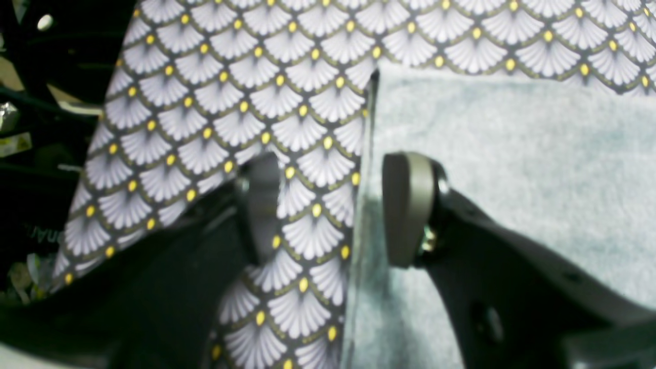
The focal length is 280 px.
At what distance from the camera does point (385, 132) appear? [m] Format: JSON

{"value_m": 0.16}

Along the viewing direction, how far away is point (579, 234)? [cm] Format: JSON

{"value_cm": 13}

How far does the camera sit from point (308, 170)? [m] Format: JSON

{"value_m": 0.16}

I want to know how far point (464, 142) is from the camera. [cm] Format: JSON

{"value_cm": 15}

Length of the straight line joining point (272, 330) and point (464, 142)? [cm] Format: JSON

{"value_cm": 14}

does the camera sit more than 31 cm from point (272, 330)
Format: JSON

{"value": false}

